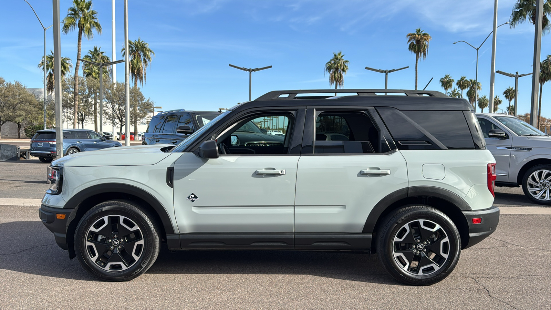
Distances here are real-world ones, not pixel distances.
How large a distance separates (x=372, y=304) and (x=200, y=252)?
7.66 ft

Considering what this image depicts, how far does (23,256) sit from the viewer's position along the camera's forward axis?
464 cm

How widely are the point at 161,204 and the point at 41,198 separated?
6.09 metres

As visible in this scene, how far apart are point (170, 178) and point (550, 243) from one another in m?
5.03

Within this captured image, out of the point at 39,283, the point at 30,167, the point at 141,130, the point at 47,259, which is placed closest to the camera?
the point at 39,283

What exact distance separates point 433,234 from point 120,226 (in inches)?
118

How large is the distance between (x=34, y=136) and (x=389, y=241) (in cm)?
1831

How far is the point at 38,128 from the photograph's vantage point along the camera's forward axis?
166 feet

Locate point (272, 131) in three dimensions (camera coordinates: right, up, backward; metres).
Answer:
(-0.04, 0.26, -4.38)

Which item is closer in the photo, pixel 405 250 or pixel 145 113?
pixel 405 250

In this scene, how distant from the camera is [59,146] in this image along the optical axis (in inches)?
414

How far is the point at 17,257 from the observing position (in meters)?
4.58

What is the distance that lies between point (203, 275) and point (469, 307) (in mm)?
2489

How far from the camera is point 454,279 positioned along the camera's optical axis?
160 inches

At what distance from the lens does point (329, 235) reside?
12.6 ft

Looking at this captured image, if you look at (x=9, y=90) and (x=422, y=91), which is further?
(x=9, y=90)

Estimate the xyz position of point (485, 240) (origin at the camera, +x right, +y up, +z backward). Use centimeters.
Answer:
(288, -118, -548)

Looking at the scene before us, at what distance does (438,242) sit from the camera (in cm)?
383

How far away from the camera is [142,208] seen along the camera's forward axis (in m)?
3.87

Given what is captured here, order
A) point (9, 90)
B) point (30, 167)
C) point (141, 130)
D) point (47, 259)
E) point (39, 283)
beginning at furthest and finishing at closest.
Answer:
point (141, 130), point (9, 90), point (30, 167), point (47, 259), point (39, 283)

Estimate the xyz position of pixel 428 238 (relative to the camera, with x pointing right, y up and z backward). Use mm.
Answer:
(1473, -807, -3852)

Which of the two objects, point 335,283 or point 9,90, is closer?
point 335,283

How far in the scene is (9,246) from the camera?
4992 mm
